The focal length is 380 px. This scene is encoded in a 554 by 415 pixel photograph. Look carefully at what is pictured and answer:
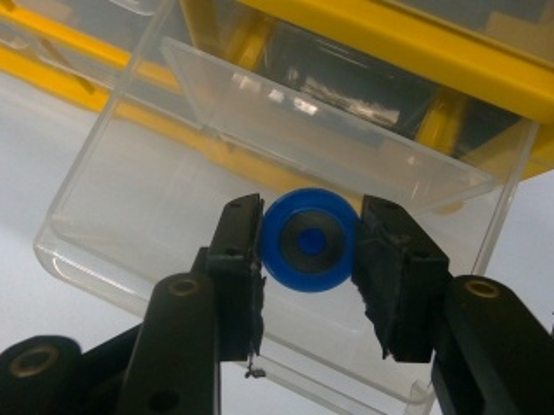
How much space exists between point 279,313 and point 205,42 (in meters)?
0.210

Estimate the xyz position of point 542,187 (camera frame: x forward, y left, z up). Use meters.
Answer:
(0.316, -0.223, 0.017)

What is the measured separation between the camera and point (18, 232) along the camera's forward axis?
0.992ft

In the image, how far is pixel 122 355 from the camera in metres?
0.066

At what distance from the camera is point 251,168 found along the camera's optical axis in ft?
0.967

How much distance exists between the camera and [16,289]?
29.6 cm

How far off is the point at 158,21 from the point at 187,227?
0.679 ft

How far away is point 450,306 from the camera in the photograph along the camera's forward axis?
0.069 metres

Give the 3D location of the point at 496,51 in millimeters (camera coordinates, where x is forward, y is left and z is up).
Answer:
(98, -57, 41)

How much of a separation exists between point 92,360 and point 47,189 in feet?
0.974

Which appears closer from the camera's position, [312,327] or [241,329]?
[241,329]

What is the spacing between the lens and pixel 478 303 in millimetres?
67

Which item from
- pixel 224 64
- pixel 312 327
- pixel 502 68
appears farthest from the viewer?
pixel 312 327

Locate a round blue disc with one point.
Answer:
(309,239)

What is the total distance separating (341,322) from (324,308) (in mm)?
17

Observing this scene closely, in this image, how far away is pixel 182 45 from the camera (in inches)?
4.71

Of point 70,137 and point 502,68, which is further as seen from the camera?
point 70,137

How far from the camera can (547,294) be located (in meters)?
0.302
